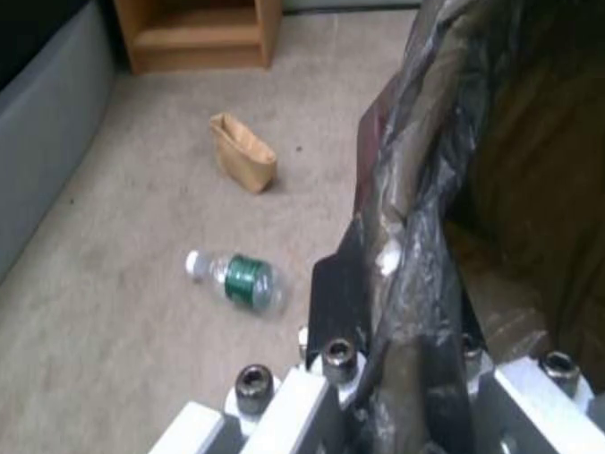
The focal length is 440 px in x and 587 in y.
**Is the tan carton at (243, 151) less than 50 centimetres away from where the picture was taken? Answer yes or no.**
No

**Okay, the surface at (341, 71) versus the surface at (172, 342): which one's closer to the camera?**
The surface at (172, 342)

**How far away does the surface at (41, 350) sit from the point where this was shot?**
71.6 centimetres

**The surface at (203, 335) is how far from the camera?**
70.1 centimetres

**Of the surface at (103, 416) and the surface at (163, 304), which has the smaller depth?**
The surface at (103, 416)

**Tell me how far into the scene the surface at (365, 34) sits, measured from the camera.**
128.5 centimetres

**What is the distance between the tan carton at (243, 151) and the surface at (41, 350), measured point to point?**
41.9 centimetres

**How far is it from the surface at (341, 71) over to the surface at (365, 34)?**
18.4 centimetres

